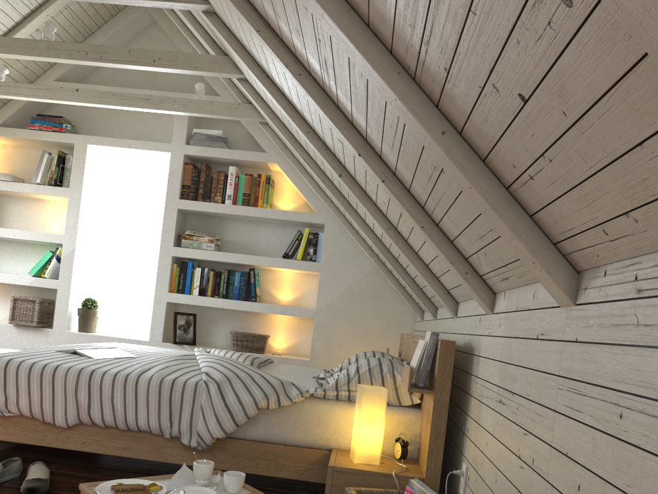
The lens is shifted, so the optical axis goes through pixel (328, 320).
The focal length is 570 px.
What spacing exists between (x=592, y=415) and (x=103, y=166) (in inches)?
163

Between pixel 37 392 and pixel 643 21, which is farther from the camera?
pixel 37 392

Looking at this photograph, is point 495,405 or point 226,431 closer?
point 495,405

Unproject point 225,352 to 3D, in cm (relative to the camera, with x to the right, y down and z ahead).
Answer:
(-56, 17, 305)

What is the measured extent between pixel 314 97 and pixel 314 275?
98.9 inches

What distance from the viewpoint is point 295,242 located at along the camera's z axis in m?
3.91

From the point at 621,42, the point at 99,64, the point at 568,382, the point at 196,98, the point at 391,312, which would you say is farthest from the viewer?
the point at 391,312

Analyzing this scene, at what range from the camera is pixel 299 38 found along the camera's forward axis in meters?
1.42

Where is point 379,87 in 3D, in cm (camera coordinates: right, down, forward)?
(9, -42, 101)

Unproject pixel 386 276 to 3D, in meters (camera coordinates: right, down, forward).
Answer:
(0.34, -0.26, 3.36)

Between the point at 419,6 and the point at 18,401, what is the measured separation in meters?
1.93

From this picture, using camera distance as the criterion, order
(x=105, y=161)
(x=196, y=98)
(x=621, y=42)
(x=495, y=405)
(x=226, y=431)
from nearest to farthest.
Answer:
(x=621, y=42) < (x=495, y=405) < (x=226, y=431) < (x=196, y=98) < (x=105, y=161)

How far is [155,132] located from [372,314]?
2087 millimetres

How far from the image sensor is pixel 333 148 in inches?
82.7

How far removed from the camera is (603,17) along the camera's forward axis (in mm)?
497

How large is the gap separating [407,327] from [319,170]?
1.43 meters

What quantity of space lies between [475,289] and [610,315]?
746 millimetres

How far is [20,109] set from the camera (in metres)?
4.03

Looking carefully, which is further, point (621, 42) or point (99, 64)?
point (99, 64)

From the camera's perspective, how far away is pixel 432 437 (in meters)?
1.76

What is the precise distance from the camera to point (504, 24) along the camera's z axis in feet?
2.07

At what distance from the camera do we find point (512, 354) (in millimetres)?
1302

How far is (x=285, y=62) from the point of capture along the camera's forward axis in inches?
62.5
